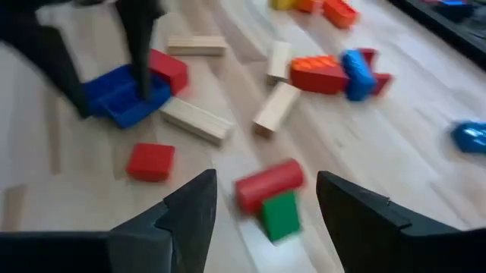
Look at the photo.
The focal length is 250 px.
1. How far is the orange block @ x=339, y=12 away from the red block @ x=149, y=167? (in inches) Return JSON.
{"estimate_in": 15.1}
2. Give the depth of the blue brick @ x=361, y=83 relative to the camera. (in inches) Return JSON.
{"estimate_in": 11.6}
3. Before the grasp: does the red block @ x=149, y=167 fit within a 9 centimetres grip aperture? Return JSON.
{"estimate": true}
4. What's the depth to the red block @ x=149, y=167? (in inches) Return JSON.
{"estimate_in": 8.5}
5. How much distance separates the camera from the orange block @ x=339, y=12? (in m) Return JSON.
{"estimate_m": 0.407}
